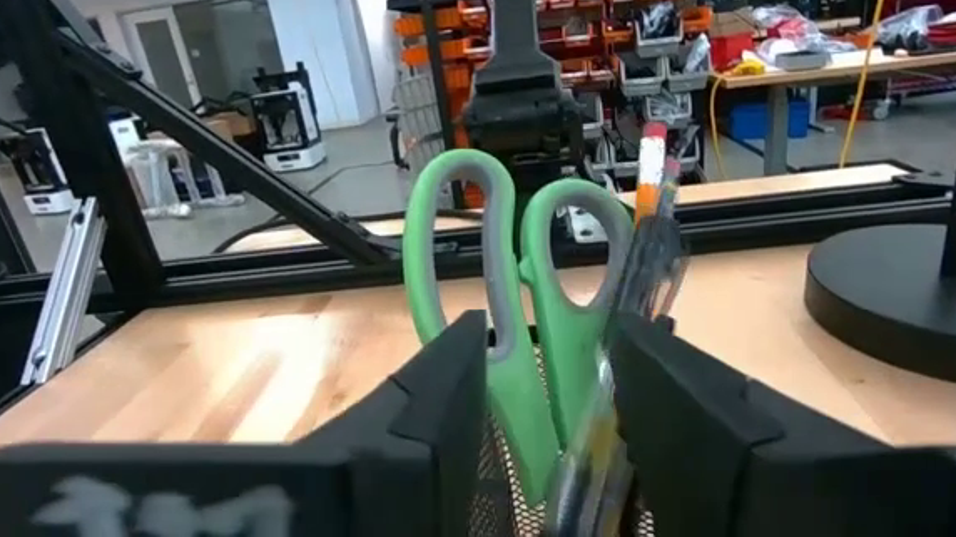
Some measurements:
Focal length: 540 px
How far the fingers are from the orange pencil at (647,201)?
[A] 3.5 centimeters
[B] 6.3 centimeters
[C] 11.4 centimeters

[B] 6.3 centimeters

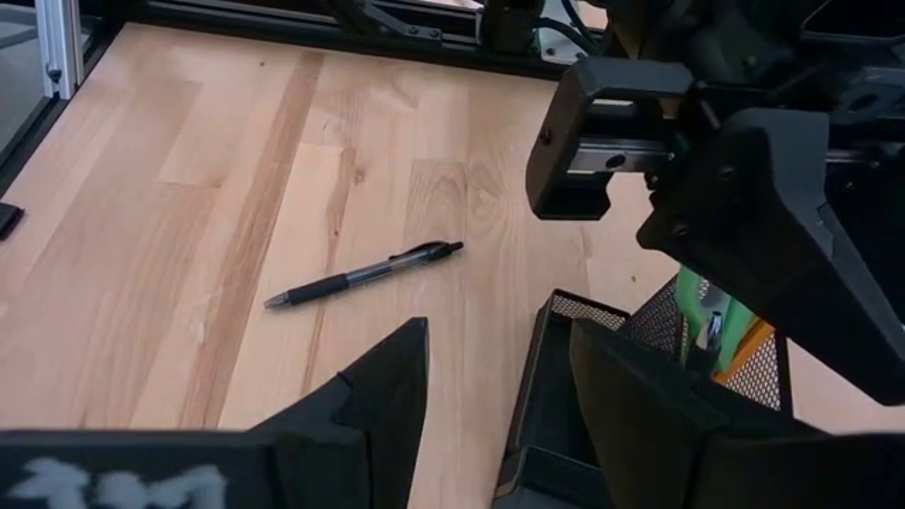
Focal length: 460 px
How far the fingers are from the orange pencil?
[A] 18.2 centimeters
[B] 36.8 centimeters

[A] 18.2 centimeters

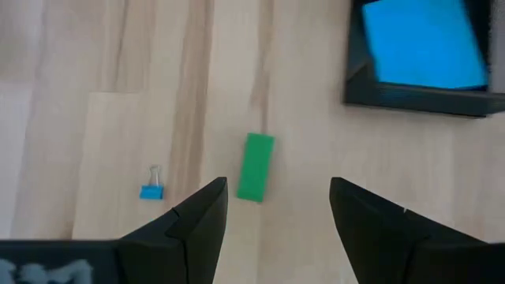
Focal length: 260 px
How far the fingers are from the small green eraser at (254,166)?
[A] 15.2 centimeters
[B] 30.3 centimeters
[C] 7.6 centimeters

[C] 7.6 centimeters

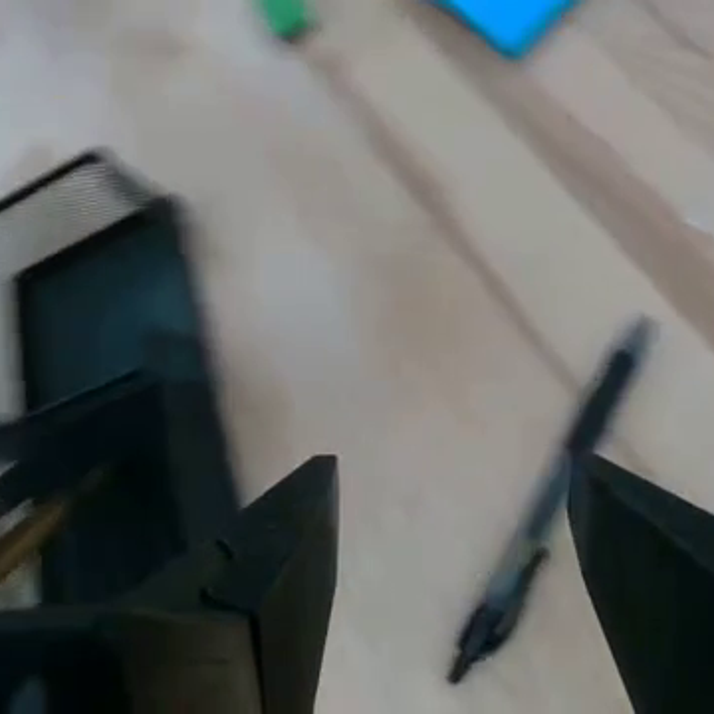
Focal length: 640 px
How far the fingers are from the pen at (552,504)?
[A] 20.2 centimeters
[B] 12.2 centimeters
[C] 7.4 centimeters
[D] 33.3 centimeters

[B] 12.2 centimeters

